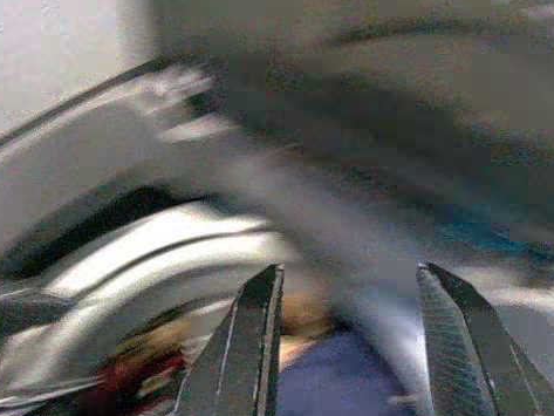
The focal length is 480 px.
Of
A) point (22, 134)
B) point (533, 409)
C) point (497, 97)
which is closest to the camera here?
point (533, 409)

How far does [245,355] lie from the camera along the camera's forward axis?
0.256 feet

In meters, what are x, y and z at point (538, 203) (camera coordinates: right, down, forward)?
(0.140, -0.003, 0.246)

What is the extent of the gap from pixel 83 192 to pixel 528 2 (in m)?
0.39

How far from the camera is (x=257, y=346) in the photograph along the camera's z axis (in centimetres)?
7.9

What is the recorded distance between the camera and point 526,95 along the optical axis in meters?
0.23

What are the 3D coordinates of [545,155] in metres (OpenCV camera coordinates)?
(0.137, -0.027, 0.234)

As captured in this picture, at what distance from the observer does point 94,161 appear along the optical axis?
1.458 ft

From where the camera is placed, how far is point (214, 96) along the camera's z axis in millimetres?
413

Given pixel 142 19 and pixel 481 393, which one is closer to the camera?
pixel 481 393

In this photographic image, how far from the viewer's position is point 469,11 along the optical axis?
0.23 meters

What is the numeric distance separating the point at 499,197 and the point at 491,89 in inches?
2.40

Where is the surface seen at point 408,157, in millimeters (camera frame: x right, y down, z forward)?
(84, -32, 299)

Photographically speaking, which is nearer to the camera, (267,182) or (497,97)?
(497,97)

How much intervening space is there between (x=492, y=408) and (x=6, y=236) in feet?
1.42

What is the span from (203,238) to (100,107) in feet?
0.48

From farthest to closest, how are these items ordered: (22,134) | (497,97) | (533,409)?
(22,134) → (497,97) → (533,409)

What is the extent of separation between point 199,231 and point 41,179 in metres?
0.14

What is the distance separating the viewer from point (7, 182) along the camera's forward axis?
404mm

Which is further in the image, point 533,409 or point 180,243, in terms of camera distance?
point 180,243

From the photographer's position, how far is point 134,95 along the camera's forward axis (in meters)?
0.43

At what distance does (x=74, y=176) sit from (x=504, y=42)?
36.7cm

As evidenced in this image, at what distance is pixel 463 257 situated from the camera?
0.29m
